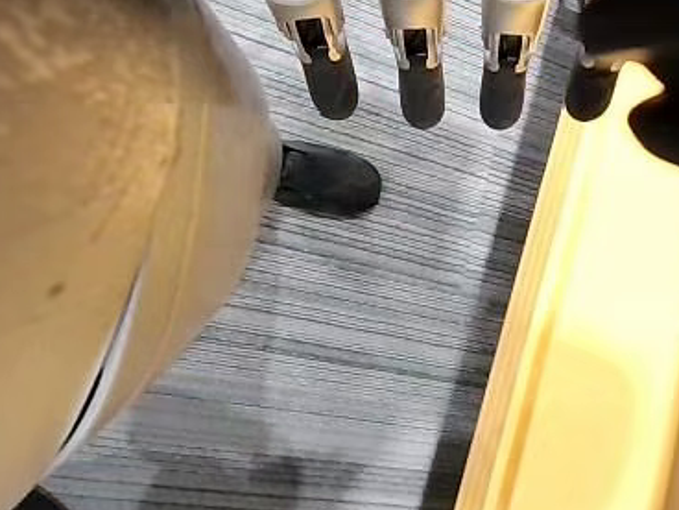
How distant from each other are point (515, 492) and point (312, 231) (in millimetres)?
290

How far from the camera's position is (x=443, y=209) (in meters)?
0.574

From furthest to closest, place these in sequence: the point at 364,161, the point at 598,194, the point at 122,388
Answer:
the point at 364,161
the point at 598,194
the point at 122,388

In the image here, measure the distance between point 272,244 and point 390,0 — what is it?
428 millimetres

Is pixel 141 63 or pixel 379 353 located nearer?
pixel 141 63

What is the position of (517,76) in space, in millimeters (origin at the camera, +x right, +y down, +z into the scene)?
(50, -51, 150)

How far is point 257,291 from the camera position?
1.807 feet

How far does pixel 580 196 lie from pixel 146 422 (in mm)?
419

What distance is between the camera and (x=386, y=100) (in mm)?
556

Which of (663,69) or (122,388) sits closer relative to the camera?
(663,69)

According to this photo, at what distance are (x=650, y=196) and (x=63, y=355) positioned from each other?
41.0cm

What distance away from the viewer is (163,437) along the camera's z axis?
0.550m

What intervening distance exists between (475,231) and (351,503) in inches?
11.72

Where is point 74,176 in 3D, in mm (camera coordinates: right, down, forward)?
(-47, -15, 113)

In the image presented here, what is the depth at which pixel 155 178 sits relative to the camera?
5.39 inches

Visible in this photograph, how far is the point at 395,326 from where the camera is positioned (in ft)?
1.889

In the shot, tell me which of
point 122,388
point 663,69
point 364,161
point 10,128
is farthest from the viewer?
point 364,161

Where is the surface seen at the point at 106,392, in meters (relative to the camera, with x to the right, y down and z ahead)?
(-0.053, 0.032, 0.149)

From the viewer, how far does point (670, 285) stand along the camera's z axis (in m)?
0.406

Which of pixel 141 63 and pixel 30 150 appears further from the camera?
pixel 141 63

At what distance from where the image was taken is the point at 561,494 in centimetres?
40.2

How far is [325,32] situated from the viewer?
136 millimetres

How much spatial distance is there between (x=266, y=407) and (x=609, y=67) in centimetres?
49.7
